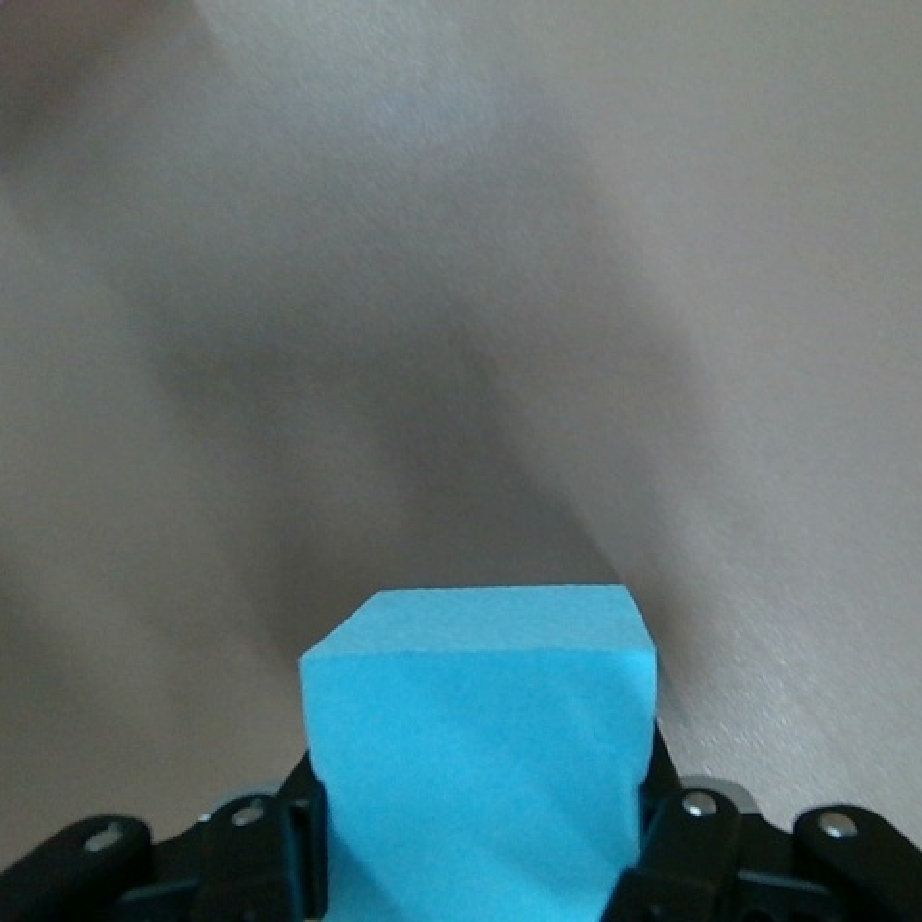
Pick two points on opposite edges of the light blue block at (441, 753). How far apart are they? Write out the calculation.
Actual span ≈ 5.5 cm
Opposite edges: (312, 753), (650, 753)
Span in the image = 650 - 312 = 338 px
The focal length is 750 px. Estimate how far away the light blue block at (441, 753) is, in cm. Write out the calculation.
Distance = focal length × actual span / span in the image = 750 × 5.5 / 338 = 12.2 cm
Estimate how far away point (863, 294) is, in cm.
17.5
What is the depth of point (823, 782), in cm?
17.5
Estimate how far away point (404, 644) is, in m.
0.12
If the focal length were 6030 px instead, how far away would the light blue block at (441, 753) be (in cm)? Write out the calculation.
Distance = focal length × actual span / span in the image = 6030 × 5.5 / 338 = 98.1 cm
